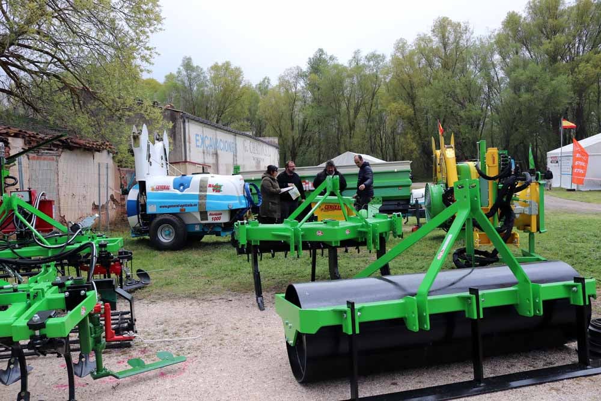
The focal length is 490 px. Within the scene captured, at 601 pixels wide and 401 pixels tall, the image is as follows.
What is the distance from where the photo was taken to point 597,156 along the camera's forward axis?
24.1 m

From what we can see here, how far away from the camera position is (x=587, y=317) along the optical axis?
3.55 metres

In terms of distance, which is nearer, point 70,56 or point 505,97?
point 70,56

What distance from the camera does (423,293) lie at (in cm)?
307

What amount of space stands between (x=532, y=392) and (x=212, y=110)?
1704 inches

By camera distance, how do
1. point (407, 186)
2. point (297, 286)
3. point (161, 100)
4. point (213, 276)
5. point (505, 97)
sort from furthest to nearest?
point (161, 100)
point (505, 97)
point (407, 186)
point (213, 276)
point (297, 286)

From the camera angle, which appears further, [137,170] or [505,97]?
[505,97]

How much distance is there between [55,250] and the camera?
5.79m

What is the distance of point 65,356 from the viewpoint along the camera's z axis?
2979 mm

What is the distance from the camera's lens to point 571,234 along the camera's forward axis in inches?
377

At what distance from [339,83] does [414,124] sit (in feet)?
25.8

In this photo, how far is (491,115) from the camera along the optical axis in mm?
37906

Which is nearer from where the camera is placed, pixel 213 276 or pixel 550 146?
pixel 213 276

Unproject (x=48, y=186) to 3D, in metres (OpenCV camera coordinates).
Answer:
(-6.21, -0.34, 12.08)

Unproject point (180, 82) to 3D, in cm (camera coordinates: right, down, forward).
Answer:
(-1101, -1088, 4503)

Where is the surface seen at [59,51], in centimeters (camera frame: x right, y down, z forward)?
(-635, -393, 1294)

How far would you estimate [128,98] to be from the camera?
14.1 metres

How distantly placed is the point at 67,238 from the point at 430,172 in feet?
132

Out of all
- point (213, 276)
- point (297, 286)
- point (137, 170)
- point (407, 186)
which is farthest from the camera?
point (407, 186)

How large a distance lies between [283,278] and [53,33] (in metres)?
10.1

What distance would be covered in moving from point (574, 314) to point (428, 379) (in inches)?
50.4

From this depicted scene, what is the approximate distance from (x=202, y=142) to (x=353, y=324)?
2290 centimetres

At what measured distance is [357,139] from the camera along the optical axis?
150 ft
